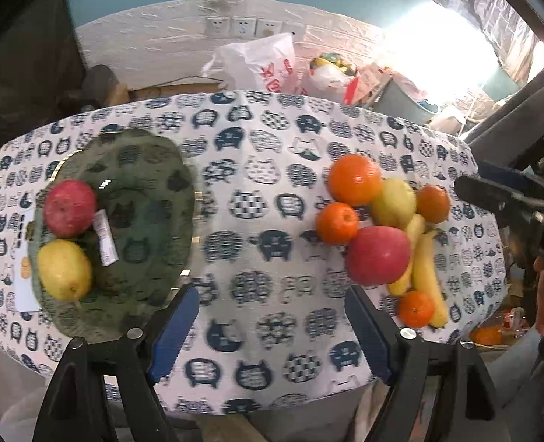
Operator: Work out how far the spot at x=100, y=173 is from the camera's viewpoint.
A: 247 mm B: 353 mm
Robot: A
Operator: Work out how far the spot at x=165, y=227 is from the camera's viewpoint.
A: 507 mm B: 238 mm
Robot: B
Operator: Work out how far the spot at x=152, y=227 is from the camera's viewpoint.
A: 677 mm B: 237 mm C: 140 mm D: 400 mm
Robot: B
